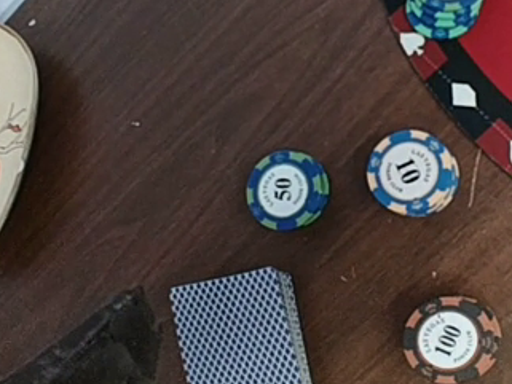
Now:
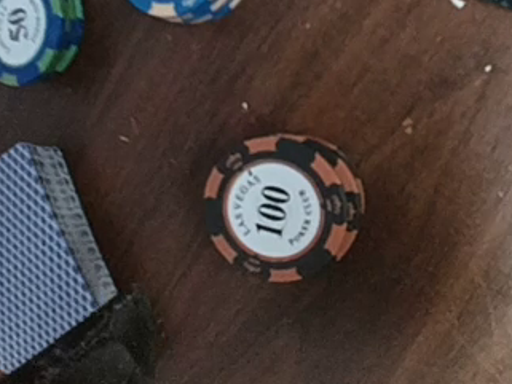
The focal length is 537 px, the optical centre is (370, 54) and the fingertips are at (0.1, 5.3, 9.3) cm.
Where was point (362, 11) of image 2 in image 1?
out of view
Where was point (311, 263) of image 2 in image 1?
[464, 375]
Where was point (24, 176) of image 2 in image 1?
[268, 289]
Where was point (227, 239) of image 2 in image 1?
[414, 353]
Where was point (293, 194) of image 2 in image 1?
[463, 332]
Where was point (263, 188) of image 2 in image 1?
[445, 326]
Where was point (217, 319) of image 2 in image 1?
out of view
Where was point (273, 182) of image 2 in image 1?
[452, 323]
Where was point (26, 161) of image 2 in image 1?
[272, 280]
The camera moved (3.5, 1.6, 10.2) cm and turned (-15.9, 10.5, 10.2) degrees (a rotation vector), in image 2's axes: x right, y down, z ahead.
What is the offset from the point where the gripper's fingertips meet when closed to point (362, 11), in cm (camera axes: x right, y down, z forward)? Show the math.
In image 1: out of view, so can't triangulate
Depth by eye ≈ 16.0 cm
Right of the camera = (x - centre x) * depth / focal length = (362 - 370) * 16.0 / 537 = -0.2 cm
Down from the camera = (y - centre y) * depth / focal length = (11 - 54) * 16.0 / 537 = -1.3 cm
Offset = (right, down, depth) - fingertips = (-0.2, -1.3, 16.0) - (0.1, 5.3, 9.3) = (-0.3, -6.6, 6.7) cm
Between the fingers? no
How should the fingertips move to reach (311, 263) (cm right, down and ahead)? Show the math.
In image 1: (464, 375)
Lens distortion: too large to triangulate
Depth by eye ≈ 13.4 cm
Right of the camera ≈ -1.6 cm
Down from the camera ≈ 5.5 cm
Offset = (right, down, depth) - fingertips = (-1.6, 5.5, 13.4) - (0.1, 5.3, 9.3) = (-1.7, 0.2, 4.1) cm
Between the fingers? no
